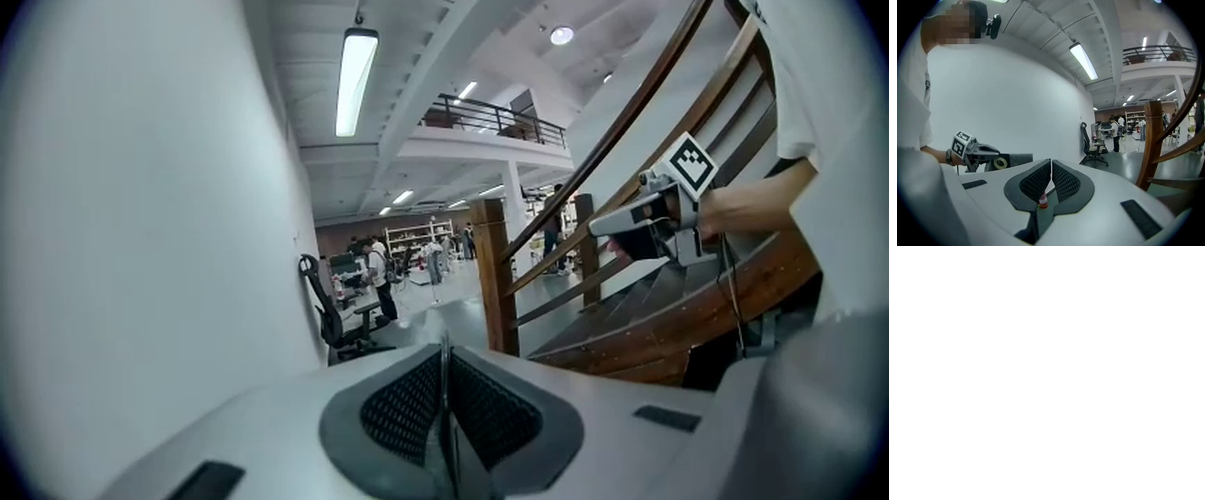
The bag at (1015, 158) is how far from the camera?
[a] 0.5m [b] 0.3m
b

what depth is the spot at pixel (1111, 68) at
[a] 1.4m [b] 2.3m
a

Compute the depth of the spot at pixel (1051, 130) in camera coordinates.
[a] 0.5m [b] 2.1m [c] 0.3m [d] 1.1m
d

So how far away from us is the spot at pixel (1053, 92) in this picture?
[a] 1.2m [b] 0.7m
a

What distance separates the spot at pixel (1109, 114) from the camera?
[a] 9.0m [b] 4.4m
b

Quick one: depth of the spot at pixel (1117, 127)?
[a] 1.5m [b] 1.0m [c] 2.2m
c

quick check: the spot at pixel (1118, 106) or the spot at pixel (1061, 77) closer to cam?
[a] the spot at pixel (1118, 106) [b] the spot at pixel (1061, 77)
b

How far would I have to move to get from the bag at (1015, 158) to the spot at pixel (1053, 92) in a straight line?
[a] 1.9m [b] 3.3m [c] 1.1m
c

